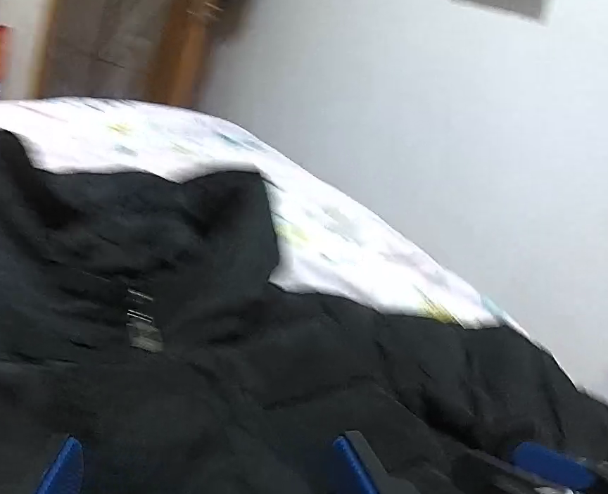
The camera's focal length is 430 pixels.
pixel (x=226, y=56) compared to pixel (x=282, y=84), nearer: pixel (x=282, y=84)
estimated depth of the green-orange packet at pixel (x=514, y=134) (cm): green-orange packet not found
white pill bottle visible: 0
